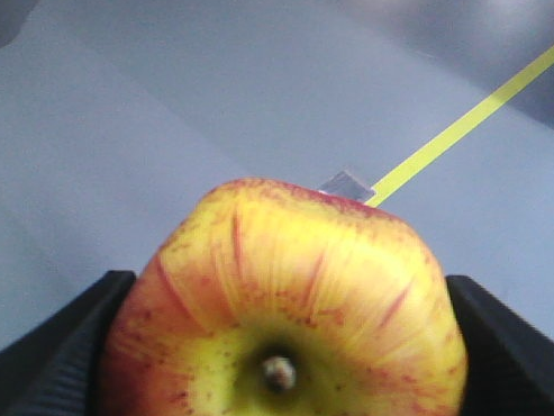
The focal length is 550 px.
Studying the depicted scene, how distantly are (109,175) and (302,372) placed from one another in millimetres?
1529

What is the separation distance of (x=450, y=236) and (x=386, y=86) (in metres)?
0.615

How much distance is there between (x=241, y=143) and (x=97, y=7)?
0.945 metres

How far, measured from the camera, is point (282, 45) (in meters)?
1.942

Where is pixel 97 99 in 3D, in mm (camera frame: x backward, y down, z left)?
(-1762, -345, 568)

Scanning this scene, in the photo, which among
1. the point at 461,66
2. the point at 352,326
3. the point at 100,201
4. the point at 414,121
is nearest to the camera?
the point at 352,326

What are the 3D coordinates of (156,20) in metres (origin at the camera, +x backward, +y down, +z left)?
(-2.043, -0.696, 0.446)

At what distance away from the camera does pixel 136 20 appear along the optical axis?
2.043 meters

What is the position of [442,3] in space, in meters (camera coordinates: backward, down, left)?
(-2.113, -0.796, -0.644)

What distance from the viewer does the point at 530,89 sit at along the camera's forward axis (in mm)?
1772

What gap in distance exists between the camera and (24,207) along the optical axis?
148.6 cm

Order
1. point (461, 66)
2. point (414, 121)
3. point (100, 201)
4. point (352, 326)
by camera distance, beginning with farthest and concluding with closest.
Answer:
point (461, 66), point (414, 121), point (100, 201), point (352, 326)

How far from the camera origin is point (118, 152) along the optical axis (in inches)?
63.39

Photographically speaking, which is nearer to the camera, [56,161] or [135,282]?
[135,282]

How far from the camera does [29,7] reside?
209.9 centimetres

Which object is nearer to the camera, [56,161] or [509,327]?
[509,327]

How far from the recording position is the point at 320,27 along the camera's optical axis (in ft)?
6.605

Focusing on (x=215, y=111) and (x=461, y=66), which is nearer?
(x=215, y=111)

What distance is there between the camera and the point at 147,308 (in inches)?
4.01

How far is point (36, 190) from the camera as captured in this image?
1521 millimetres

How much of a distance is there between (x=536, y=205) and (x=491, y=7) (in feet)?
3.287

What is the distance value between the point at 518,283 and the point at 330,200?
1337mm

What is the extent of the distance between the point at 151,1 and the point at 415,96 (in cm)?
109.4
